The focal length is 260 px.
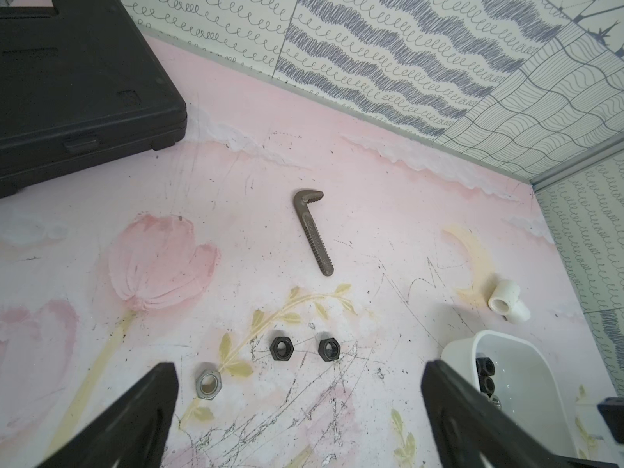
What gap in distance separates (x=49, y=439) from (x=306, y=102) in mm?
572

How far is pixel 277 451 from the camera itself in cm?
29.2

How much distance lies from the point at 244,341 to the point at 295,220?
0.183 m

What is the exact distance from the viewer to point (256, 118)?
466mm

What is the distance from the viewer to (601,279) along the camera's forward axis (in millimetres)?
679

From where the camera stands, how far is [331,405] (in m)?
0.334

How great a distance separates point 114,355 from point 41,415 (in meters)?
0.064

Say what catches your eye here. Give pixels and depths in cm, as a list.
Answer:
- black case (44,93): 26.4 cm

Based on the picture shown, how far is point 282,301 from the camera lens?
0.359 meters

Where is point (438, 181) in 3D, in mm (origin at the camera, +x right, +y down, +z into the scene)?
(295, -116, 624)

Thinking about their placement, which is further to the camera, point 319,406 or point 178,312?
point 319,406

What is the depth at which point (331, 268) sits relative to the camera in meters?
0.402

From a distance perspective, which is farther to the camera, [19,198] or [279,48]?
[279,48]

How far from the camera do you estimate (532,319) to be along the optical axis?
566mm

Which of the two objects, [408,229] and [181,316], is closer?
[181,316]

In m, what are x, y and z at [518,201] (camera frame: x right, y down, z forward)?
(0.563, -0.085, 0.740)

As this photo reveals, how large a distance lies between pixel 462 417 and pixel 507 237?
70.9cm

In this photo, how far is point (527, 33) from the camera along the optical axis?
48.4 centimetres
